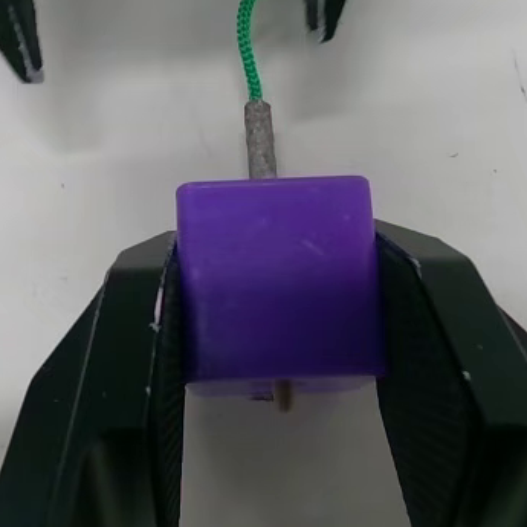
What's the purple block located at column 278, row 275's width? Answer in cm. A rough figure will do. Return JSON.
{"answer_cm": 3}

